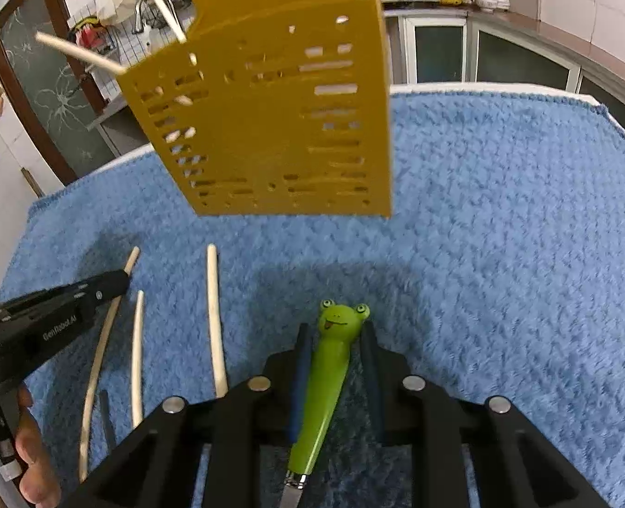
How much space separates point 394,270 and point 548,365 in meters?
0.100

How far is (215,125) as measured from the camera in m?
0.140

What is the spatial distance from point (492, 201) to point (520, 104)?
0.180 metres

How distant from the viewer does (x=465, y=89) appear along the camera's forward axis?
0.813 feet

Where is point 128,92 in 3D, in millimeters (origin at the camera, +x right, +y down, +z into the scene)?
(-112, -95, 124)

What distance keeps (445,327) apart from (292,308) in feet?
0.260

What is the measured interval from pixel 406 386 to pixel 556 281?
124mm

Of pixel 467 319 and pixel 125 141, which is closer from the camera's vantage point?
pixel 467 319

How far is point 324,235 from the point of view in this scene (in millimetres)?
173

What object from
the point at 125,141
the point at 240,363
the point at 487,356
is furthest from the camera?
the point at 125,141

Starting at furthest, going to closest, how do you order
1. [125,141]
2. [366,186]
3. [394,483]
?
[125,141] > [366,186] > [394,483]

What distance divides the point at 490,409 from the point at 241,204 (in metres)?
0.181

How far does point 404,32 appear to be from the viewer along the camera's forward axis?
76.3 centimetres

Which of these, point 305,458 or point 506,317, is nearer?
point 305,458

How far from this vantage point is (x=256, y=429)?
0.063m

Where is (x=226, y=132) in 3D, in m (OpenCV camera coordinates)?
(-0.048, -0.067, 0.143)

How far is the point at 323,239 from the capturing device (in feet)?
0.562

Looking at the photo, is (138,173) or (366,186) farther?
(138,173)

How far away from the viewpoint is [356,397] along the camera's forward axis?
0.381 feet

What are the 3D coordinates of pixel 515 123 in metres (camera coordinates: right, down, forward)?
(0.195, -0.130, 0.205)

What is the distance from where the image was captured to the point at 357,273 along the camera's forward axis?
15.3 cm

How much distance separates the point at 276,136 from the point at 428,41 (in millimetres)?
1102

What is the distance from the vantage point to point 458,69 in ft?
2.999
